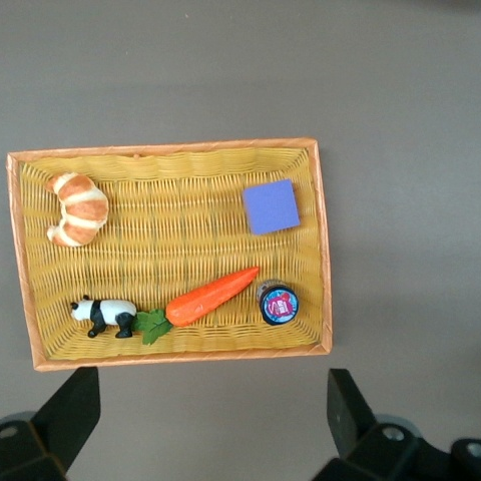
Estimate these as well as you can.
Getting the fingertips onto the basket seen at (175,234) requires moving 78 mm to the left, 42 mm up and 395 mm forward.
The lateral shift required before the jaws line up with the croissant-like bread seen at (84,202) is 188 mm to the left.
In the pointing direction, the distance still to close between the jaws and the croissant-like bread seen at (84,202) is 345 mm.
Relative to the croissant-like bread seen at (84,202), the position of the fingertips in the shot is lower.
